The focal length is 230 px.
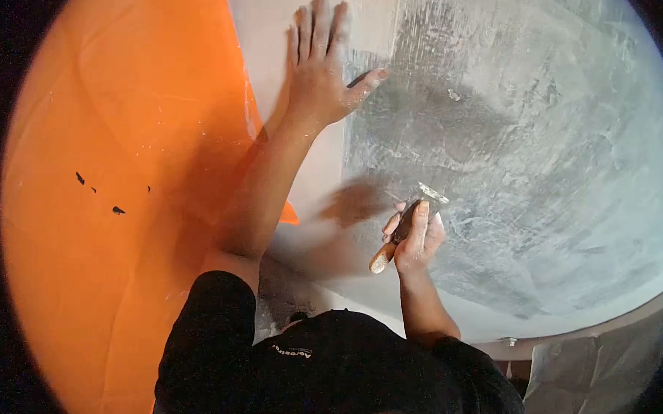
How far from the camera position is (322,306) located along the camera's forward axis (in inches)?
62.52

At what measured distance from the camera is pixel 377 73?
0.760 feet

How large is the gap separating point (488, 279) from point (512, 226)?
239mm

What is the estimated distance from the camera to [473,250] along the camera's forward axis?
0.418m

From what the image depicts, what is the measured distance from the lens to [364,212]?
523 mm

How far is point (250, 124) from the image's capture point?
0.428 m

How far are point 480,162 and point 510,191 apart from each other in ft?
0.243

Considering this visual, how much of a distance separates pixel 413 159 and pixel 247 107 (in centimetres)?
32.3

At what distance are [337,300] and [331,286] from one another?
19.9cm

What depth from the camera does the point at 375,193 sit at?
1.473 feet

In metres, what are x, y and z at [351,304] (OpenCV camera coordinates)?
(0.142, 0.727, 1.569)

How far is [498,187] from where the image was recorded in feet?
0.890

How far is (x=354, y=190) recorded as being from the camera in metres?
0.476

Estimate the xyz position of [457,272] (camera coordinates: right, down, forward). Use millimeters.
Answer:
(339, 179, 531)

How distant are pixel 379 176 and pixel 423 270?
0.184 meters

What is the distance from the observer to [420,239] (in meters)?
0.277

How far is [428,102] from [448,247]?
34.1cm

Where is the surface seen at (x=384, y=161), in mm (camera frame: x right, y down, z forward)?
(86, -76, 362)
